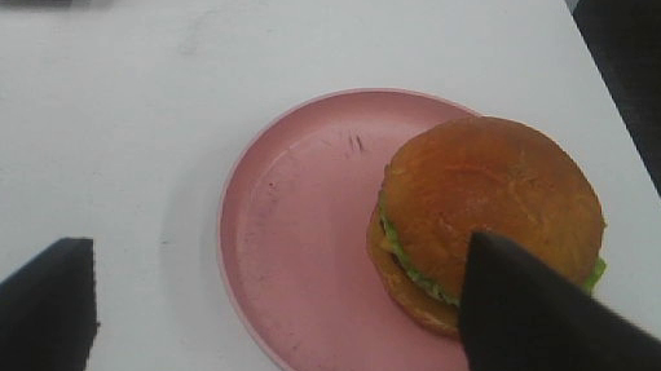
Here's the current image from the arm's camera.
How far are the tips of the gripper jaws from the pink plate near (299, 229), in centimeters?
I'd put it at 28.0 centimeters.

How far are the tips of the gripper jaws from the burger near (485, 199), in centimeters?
I'd put it at 20.8 centimeters.

